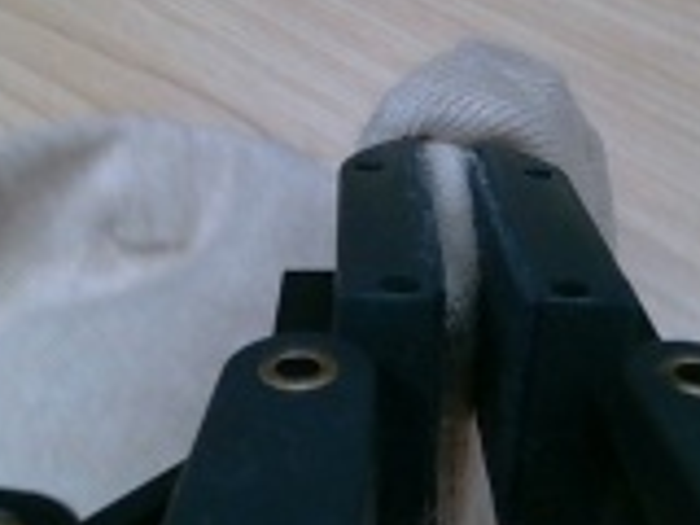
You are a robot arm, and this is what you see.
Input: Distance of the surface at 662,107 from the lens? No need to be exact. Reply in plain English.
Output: Close to 188 millimeters.
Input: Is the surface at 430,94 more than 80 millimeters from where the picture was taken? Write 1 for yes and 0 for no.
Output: 1
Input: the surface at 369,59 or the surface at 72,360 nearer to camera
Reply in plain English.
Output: Going with the surface at 72,360.
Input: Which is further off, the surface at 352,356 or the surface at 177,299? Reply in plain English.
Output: I'd go with the surface at 177,299.
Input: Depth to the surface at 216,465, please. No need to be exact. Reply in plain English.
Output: It's about 63 millimeters away.
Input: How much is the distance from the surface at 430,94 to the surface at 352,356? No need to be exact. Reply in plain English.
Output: Looks like 52 millimeters.
